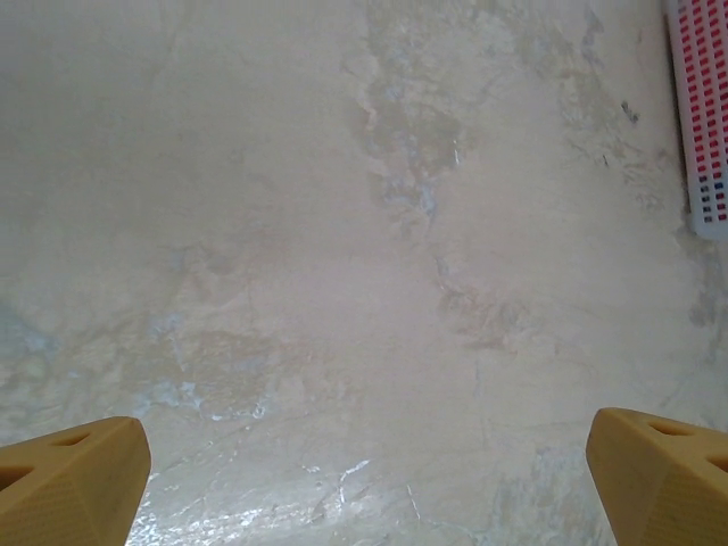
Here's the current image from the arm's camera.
Question: Guess how far the point at <141, 33> is from the lens.
1. 14.7 cm
2. 21.0 cm
Answer: 2

Question: Guess how far the point at <398, 374> is from the lens.
1. 26.8 cm
2. 16.9 cm
Answer: 1

Question: Guess how far the point at <531, 243> is from the lens.
1. 16.6 cm
2. 33.9 cm
Answer: 2

Question: Guess how far the point at <364, 402> is from the lens.
1. 25.5 cm
2. 43.1 cm
Answer: 1

Question: Guess how far the point at <288, 193> is from the lens.
1. 34.1 cm
2. 48.1 cm
3. 24.1 cm
Answer: 3

